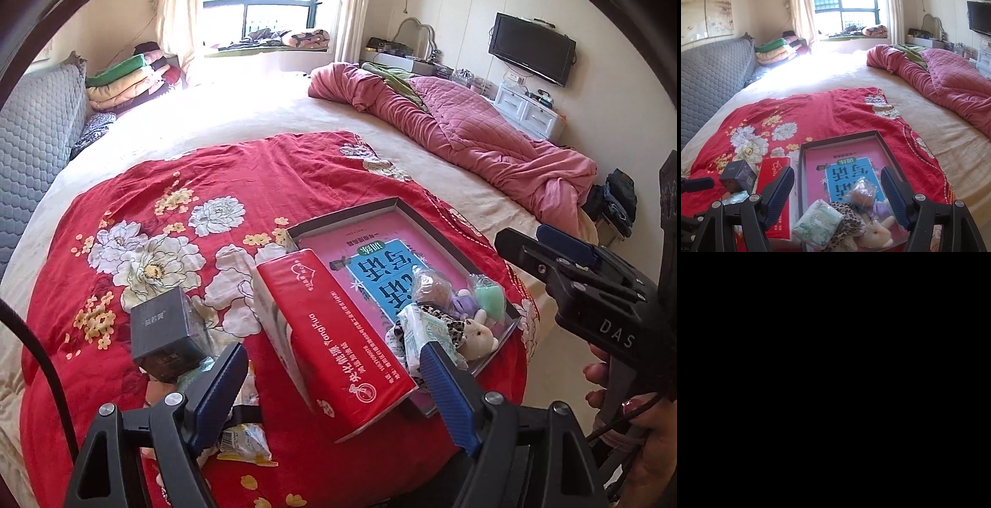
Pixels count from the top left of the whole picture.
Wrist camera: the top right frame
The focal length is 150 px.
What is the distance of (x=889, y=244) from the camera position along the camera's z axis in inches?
6.38

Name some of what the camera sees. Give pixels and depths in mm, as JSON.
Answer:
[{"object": "shallow tray", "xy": [839, 138], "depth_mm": 406}, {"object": "small plush rabbit", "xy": [877, 233], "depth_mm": 180}, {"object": "leopard-print cloth", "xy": [848, 223], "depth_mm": 192}, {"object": "purple toy", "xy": [881, 210], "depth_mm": 220}, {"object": "white tissue pack", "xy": [818, 224], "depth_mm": 174}]

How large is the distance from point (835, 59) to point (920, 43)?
1907mm

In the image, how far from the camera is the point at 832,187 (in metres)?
0.31

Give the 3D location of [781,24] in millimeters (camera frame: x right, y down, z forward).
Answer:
(-1022, -1924, 2116)

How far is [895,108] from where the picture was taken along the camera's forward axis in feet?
1.85

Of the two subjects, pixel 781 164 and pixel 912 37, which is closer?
pixel 781 164

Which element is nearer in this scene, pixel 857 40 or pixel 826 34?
pixel 857 40

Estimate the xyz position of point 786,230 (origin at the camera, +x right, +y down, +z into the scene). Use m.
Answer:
(-0.075, 0.155, 0.168)

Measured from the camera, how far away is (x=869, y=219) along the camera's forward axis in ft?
0.72

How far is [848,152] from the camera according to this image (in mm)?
387

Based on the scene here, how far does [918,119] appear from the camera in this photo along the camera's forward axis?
47.5 centimetres

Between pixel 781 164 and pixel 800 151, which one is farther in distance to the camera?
pixel 800 151

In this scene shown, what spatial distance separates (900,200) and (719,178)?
41.2cm

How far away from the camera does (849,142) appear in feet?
1.35

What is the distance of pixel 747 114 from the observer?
2.145 feet

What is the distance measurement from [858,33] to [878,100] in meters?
2.72

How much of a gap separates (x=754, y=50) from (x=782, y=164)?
1947 mm
